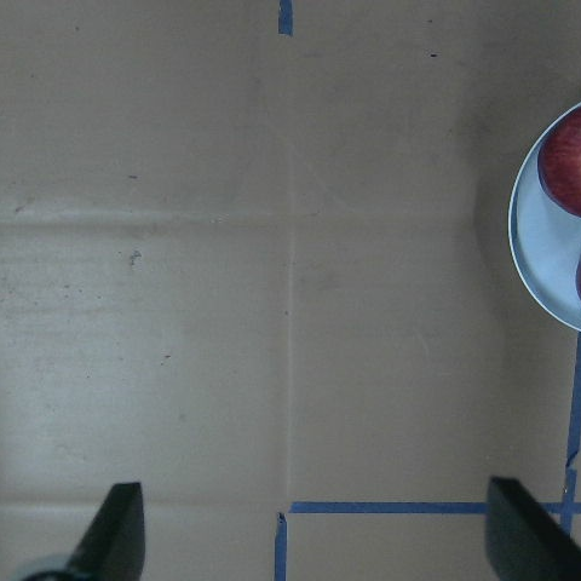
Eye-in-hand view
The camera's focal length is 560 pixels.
The plate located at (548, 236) lies at roughly 0.418 meters from the camera.
In the wrist view, the vertical jog that puts the tool tip in line with the plate is 0.074 meters up.
The left/right gap between the gripper fingers and the plate measures 0.195 meters right.
